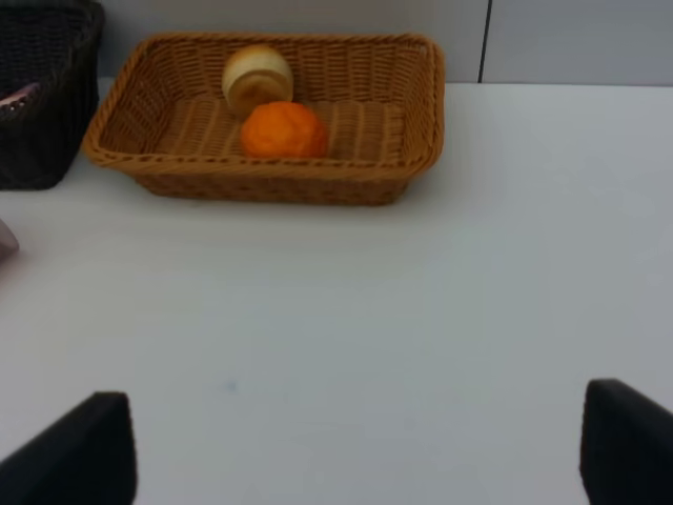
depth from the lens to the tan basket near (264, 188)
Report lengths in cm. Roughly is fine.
54 cm
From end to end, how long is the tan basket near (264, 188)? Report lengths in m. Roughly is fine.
0.29 m
